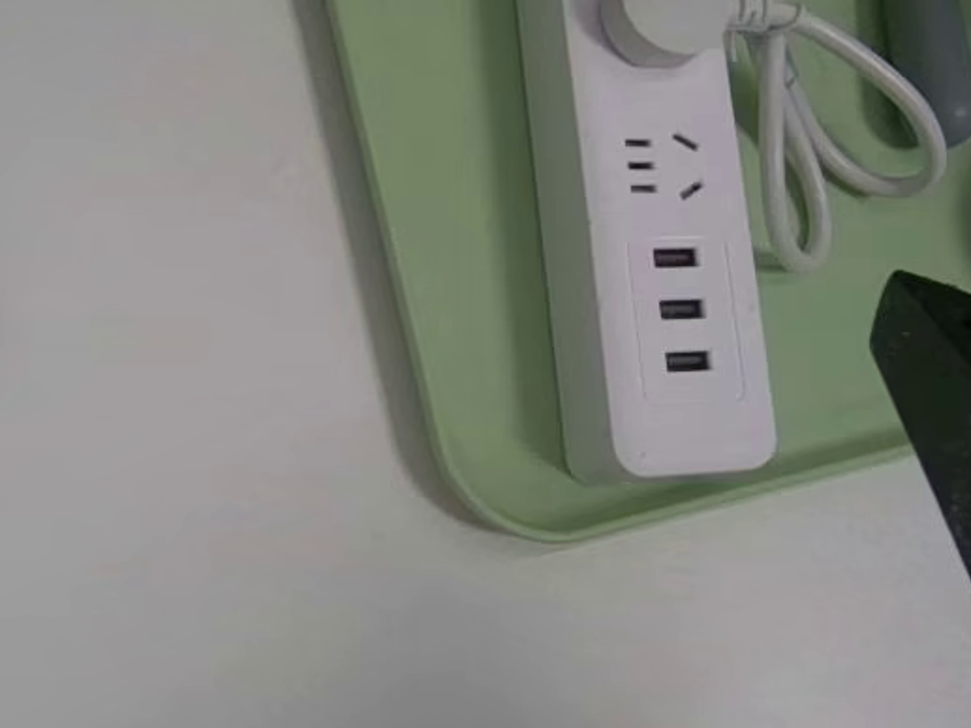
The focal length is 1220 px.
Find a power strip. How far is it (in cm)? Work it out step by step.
Pixel: (635, 137)
Edges: (524, 77), (726, 55)
Size in pixels = √((726 - 524)² + (77 - 55)²) = 203 px
Actual size ≈ 5.5 cm
Distance from the camera = focal length × actual size / size in pixels = 1220 × 5.5 / 203 = 33.1 cm
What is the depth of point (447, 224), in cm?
34.1
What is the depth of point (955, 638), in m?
0.358
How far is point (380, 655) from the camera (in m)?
0.318
